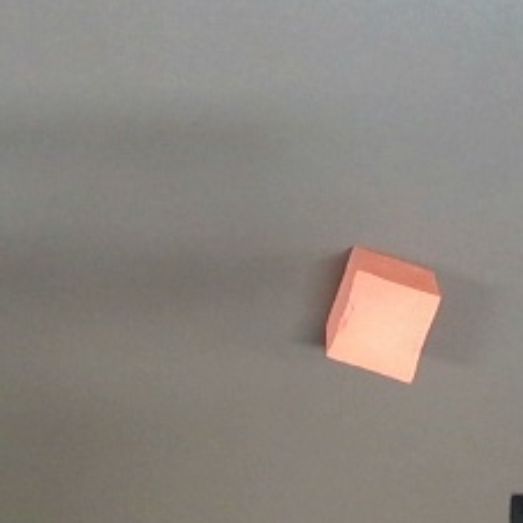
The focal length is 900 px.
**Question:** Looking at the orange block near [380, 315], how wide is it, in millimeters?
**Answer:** Roughly 65 mm.

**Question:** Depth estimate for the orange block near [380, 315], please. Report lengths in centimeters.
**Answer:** Roughly 57.5 cm.

